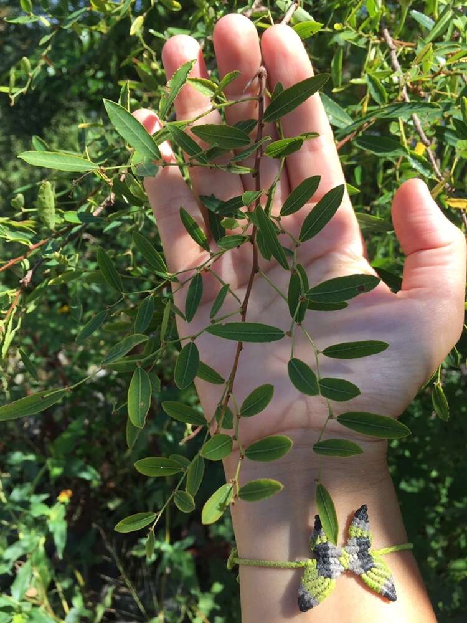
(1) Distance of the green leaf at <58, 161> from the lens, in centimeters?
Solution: 25.2 centimeters from the camera.
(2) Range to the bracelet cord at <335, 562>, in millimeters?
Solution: That's 276 millimeters.
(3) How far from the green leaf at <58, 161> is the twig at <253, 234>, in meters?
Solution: It comes to 0.060 meters.
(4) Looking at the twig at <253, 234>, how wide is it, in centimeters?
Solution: Probably around 0.2 centimeters.
